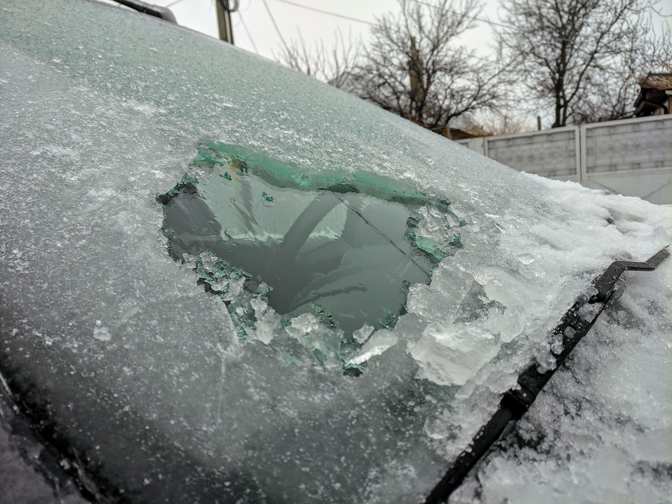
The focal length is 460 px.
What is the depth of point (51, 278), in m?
0.38
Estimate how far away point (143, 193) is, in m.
0.47
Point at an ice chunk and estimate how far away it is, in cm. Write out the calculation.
Pixel: (453, 351)
Opposite edges: (414, 358), (499, 342)
Size in the image = √((499 - 414)² + (358 - 342)²) = 86 px
Real size ≈ 7.5 cm
Depth = focal length · real size / size in the image = 460 · 7.5 / 86 = 40.1 cm
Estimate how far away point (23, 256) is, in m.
0.39
